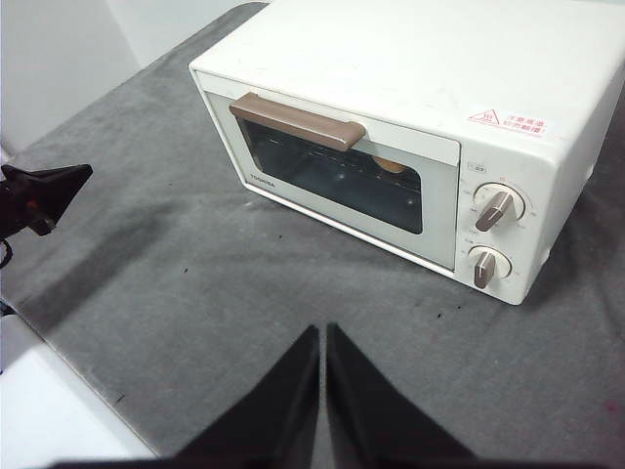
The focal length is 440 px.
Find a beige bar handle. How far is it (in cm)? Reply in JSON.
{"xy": [335, 134], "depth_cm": 35.1}
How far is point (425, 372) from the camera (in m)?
0.41
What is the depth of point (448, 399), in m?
0.39
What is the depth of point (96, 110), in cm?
83.3
